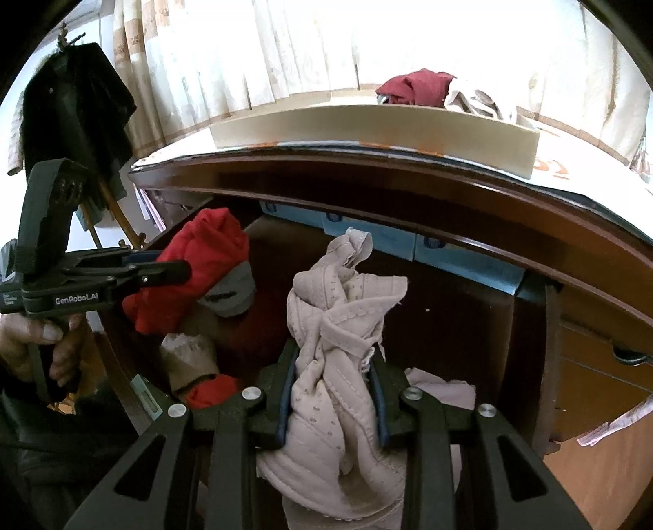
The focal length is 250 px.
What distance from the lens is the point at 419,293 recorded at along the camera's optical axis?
25.2cm

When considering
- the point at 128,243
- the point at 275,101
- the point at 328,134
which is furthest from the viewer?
the point at 128,243

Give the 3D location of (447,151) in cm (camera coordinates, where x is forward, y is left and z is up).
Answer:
(12.2, -7.0, 7.7)

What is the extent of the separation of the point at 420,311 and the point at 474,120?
18.2cm

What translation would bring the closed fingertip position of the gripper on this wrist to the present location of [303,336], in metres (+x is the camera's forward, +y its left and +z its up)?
(-0.021, 0.012, 0.012)

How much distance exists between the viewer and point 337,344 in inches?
3.89

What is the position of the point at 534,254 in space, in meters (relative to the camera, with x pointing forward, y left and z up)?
(0.121, -0.131, 0.017)

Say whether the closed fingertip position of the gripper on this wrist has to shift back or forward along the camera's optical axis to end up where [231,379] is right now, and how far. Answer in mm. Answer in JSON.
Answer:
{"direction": "forward", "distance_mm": 37}

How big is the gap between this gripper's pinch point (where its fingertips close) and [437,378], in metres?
0.101

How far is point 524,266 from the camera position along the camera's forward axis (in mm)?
133

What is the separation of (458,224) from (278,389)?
0.140 meters

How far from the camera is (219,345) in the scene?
0.232 m

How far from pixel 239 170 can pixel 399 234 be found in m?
0.181

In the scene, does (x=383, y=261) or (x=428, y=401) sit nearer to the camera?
(x=428, y=401)

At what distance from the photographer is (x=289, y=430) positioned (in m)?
0.071

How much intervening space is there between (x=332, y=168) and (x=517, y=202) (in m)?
0.121

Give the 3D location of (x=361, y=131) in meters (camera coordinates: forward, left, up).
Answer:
(0.143, -0.021, 0.098)

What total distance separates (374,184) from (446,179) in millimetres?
49

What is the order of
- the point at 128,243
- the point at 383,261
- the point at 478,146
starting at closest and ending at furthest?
the point at 478,146, the point at 383,261, the point at 128,243

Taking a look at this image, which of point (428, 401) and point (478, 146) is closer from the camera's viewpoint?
point (428, 401)

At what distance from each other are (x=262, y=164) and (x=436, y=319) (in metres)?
0.214

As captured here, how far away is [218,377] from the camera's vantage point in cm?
16.7

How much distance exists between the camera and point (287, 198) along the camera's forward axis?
0.732ft

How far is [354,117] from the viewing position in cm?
13.8

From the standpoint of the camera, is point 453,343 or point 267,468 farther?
point 453,343

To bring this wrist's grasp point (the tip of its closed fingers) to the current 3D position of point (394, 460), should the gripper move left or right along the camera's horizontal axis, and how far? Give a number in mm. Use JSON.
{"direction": "right", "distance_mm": 20}

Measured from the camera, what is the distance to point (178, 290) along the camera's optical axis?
17.5 cm
